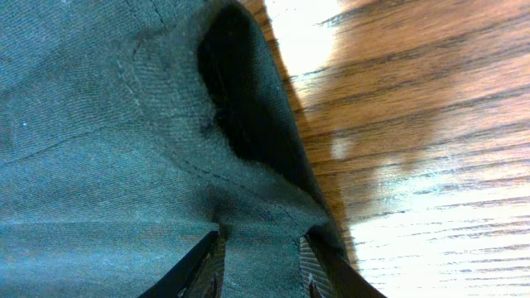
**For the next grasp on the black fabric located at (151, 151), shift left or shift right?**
Easy: left.

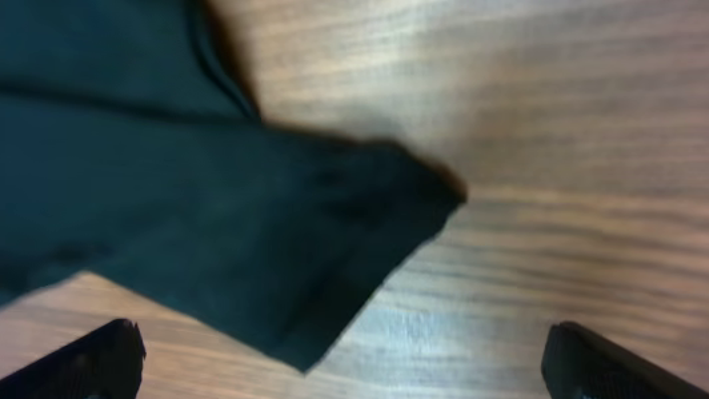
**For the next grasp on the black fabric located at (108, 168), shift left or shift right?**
Easy: left.

